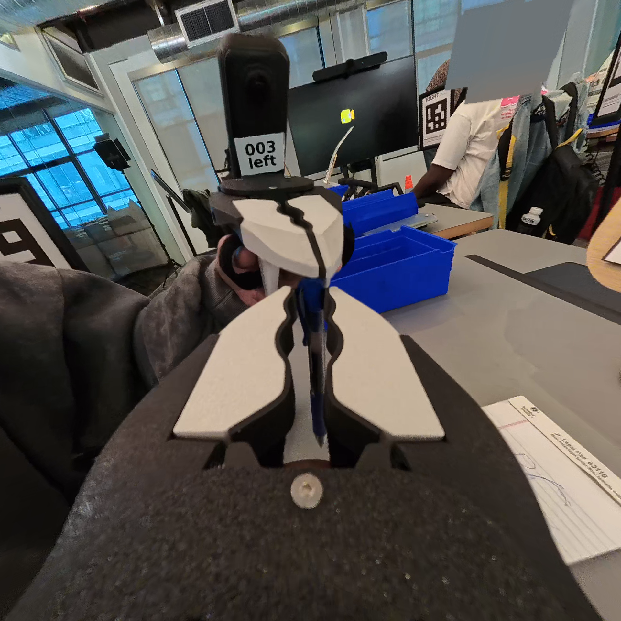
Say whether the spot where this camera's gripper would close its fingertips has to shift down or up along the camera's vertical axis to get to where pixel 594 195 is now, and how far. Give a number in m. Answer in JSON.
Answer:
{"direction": "up", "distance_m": 0.455}

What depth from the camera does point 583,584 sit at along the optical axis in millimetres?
174

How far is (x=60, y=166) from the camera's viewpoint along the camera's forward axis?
3949mm

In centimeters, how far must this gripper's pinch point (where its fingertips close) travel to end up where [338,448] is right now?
20.6

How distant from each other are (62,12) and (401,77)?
3.48 metres

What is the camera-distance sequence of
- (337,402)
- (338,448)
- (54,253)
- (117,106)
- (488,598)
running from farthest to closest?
(117,106)
(54,253)
(338,448)
(337,402)
(488,598)

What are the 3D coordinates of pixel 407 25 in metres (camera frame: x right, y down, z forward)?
(1.471, -4.310, 3.943)

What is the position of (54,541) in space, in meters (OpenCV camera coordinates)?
(-0.273, 0.248, 0.279)

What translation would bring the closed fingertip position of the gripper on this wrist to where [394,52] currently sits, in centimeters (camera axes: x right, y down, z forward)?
(131.5, -401.0, 392.2)

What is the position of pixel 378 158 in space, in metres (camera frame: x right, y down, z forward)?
(1.213, -2.711, 4.641)

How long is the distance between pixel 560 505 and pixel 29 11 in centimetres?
425.4

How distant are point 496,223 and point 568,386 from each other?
104.5 centimetres

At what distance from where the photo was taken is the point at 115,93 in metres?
3.77

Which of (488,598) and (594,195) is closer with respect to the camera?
(488,598)

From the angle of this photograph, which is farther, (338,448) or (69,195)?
(69,195)

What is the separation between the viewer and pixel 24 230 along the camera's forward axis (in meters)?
0.51

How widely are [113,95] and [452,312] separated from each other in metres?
5.47

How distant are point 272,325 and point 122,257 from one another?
5.22 m

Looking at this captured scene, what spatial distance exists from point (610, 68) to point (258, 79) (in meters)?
1.26

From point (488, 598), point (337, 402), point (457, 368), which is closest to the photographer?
point (488, 598)

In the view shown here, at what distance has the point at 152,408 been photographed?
0.225 ft

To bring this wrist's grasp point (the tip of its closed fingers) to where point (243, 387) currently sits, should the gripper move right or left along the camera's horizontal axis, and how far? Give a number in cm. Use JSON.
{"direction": "left", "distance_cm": 1.9}

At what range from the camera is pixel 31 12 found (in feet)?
7.31

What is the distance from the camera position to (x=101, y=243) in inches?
163.15

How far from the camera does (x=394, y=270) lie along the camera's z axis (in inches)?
18.28

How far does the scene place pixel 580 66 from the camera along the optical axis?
4088 mm
